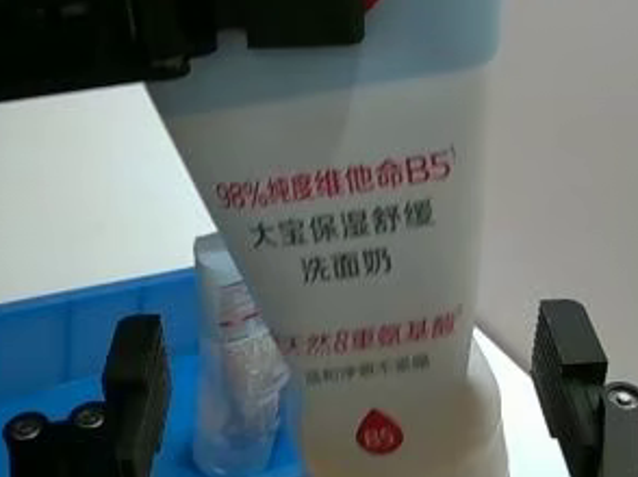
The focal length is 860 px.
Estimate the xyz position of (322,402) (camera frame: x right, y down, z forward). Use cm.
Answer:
(0.1, 3.4, 17.6)

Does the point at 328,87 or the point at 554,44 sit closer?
the point at 328,87

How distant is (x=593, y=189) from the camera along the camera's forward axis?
578 millimetres

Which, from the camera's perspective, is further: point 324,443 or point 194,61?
point 324,443

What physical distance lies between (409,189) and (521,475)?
0.450 m

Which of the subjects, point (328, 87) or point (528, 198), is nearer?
point (328, 87)

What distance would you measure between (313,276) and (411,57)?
0.045 metres

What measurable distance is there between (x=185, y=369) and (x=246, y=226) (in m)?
0.428

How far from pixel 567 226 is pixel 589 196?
0.030m

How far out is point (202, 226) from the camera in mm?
731

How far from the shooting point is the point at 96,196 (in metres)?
0.734

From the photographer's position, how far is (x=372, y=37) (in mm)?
135

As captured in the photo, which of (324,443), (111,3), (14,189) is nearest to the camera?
(111,3)

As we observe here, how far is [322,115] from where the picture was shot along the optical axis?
0.142 meters

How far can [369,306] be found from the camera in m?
0.162

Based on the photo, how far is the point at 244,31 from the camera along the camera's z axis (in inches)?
5.15

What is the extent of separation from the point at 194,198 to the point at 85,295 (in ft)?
0.839

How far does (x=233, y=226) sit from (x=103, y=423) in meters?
0.043

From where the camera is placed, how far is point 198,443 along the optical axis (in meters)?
0.491

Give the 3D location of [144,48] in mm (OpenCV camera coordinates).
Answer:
(-25, -28, 124)

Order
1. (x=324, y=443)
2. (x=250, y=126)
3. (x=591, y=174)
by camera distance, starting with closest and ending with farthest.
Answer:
(x=250, y=126)
(x=324, y=443)
(x=591, y=174)

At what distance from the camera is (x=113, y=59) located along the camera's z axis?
0.408 ft

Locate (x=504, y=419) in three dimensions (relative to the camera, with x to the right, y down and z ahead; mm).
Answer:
(130, 127, 596)
